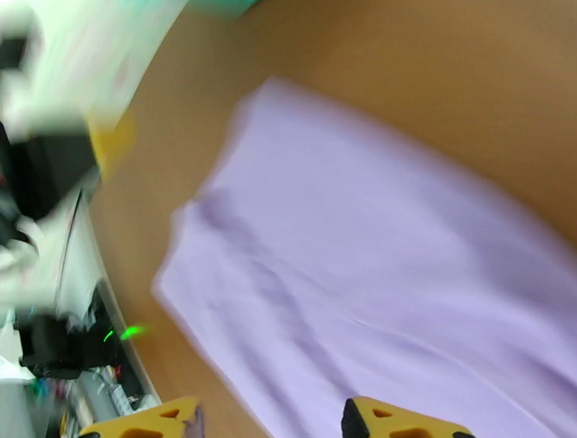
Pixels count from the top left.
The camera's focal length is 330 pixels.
the surface at (441, 133) distance to camera: 174mm.
the surface at (147, 197) camera range: 352mm.
Euclidean the surface at (251, 37)–the surface at (128, 330): 369mm.
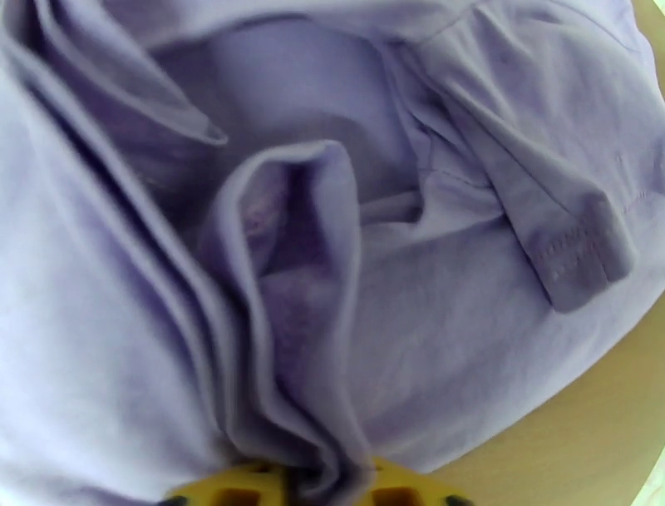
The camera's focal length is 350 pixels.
the surface at (124, 401) distance to camera: 73mm.
the surface at (470, 484) camera range: 112mm.
Euclidean the surface at (170, 151)–the surface at (328, 415): 68mm.
